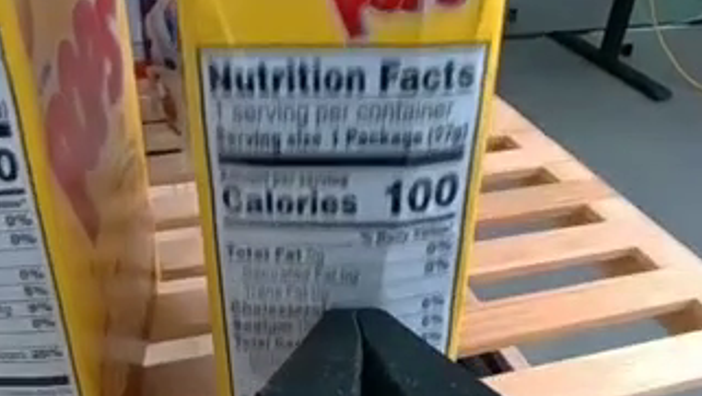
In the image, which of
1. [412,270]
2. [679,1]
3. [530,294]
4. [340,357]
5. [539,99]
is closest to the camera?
[340,357]

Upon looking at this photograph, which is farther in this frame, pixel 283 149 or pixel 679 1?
pixel 679 1

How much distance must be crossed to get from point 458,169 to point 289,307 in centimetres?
3.4

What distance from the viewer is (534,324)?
0.202 metres

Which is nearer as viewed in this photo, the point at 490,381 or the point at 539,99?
the point at 490,381

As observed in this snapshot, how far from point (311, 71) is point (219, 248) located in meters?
0.031

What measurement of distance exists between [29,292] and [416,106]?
7.1 centimetres

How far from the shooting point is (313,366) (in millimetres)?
83

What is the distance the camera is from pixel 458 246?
0.353ft

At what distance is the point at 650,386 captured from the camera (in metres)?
0.187

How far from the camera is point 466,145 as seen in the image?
0.099 meters

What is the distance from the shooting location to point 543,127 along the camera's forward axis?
8.921ft

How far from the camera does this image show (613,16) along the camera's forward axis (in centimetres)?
319.4

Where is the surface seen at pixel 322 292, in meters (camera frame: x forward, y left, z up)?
(0.109, 0.004, -0.014)

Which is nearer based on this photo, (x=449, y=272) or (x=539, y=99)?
(x=449, y=272)

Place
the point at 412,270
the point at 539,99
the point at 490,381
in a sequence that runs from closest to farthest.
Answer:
1. the point at 412,270
2. the point at 490,381
3. the point at 539,99

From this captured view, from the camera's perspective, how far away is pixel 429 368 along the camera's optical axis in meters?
0.083

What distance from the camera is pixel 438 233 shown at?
4.14 inches

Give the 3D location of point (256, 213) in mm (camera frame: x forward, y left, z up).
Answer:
(101, 14, -2)

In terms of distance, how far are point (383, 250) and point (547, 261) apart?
0.139 meters

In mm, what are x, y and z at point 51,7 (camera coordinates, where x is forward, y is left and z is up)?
(108, 46, 30)

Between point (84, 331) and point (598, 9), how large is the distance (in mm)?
3896

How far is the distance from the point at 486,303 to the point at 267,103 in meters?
0.136
